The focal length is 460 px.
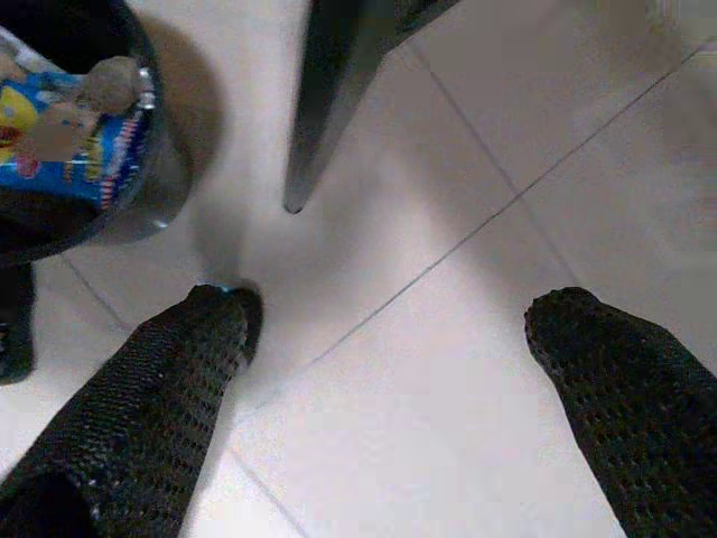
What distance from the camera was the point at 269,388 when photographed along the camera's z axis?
595 millimetres

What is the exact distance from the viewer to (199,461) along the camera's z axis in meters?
0.097

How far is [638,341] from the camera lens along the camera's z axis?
2.85 inches

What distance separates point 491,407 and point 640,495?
0.620m

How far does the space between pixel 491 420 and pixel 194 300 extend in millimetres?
635

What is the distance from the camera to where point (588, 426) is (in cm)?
8.0

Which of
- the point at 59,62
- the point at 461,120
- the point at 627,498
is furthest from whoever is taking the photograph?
the point at 461,120

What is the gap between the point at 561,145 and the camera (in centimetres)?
65.3

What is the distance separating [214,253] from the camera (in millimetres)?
578

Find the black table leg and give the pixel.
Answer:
(329,90)

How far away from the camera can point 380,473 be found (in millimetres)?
625

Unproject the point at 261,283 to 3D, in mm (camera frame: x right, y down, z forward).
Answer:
(-127, 22, 590)

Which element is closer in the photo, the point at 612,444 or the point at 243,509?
the point at 612,444

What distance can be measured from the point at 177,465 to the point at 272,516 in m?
0.625

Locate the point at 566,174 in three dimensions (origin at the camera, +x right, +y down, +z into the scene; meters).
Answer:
(0.306, -0.135, 0.657)

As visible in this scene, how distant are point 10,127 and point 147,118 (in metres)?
0.118

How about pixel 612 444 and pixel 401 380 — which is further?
pixel 401 380

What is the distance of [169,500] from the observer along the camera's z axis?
6.7cm
